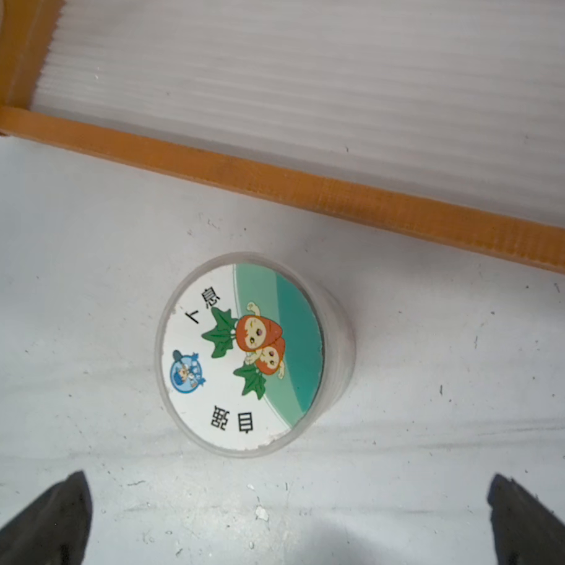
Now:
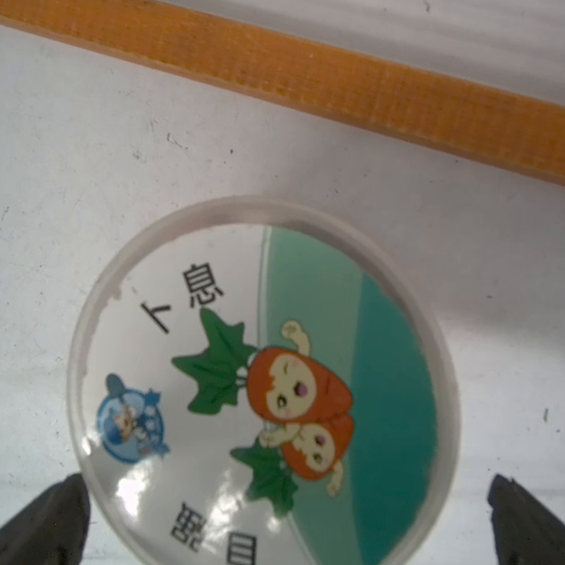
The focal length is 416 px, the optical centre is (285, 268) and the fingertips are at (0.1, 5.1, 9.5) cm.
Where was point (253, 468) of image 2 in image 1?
[244, 377]
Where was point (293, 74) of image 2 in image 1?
[276, 184]
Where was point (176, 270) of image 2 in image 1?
[198, 293]
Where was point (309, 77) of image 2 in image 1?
[284, 185]
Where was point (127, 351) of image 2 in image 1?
[180, 337]
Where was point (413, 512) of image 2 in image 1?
[318, 380]
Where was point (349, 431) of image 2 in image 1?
[283, 346]
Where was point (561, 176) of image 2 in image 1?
[419, 233]
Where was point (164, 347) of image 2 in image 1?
[197, 330]
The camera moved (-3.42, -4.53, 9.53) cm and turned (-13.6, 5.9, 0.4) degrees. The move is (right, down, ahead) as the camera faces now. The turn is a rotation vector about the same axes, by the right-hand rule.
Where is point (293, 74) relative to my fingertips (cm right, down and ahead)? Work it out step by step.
Same point in image 1: (276, 184)
Lens distortion: small
Without the rotation = (276, 184) rotated by (13.6, -5.9, -0.4) degrees = (229, 73)
Disparity in x = 229 − 293 = -64 px
Pixels from centre = 229 − 285 = -56 px
Depth = (focal length × move right − pixels from centre × move ahead) / disparity = (416 × (-3.42) − (-56) × 9.53) / (-64) = (-1422.72 − (-533.68)) / (-64) = -889.04 / (-64) = 13.9 cm
Right of the camera ≈ 0.3 cm
Down from the camera ≈ -6.0 cm
From the fingertips = (right, down, depth) − fingertips = (0.3, -6.0, 13.9) − (0.1, 5.1, 9.5) = (0.2, -11.1, 4.4) cm
If I closed now, would that point be between the fingertips? no
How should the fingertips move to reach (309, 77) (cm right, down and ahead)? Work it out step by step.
Same point in image 1: (284, 185)
Lens distortion: small
Without the rotation = (284, 185) rotated by (13.6, -5.9, -0.4) degrees = (238, 74)
Disparity in x = 238 − 309 = -71 px
Pixels from centre = 238 − 285 = -47 px
Depth = (focal length × move right − pixels from centre × move ahead) / disparity = (416 × (-3.42) − (-47) × 9.53) / (-71) = (-1422.72 − (-447.91)) / (-71) = -974.81 / (-71) = 13.7 cm
Right of the camera ≈ 0.8 cm
Down from the camera ≈ -5.9 cm
From the fingertips = (right, down, depth) − fingertips = (0.8, -5.9, 13.7) − (0.1, 5.1, 9.5) = (0.7, -11.0, 4.2) cm
If I closed now, would that point be between the fingertips? no
